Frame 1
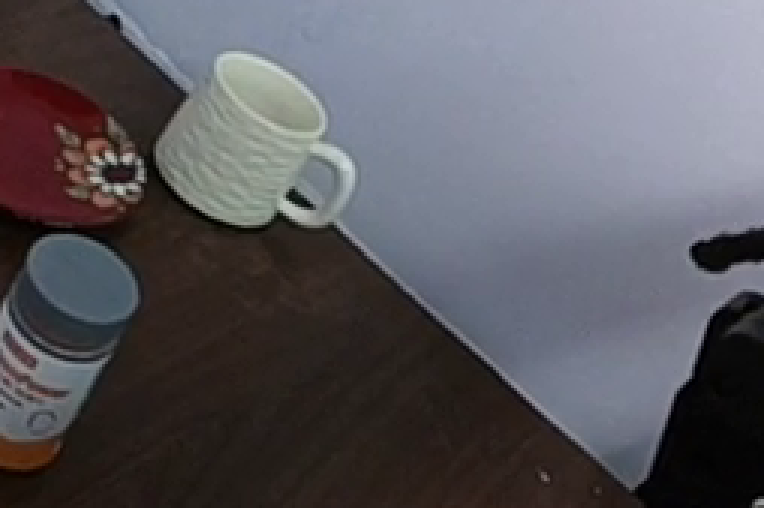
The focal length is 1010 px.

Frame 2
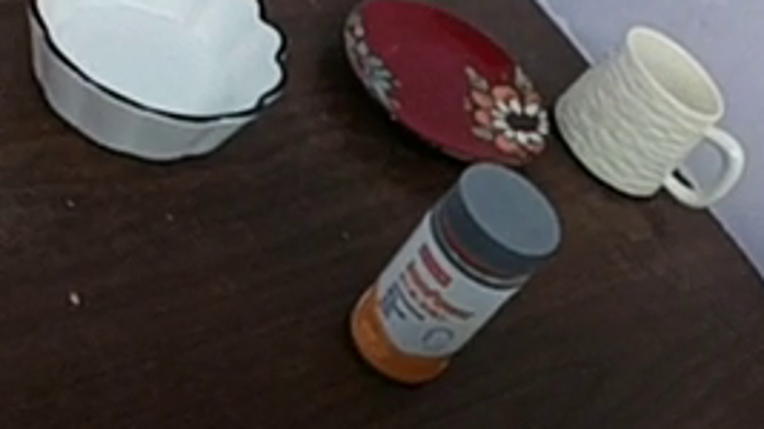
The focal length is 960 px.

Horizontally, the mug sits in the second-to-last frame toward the left.
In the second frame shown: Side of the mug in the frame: right.
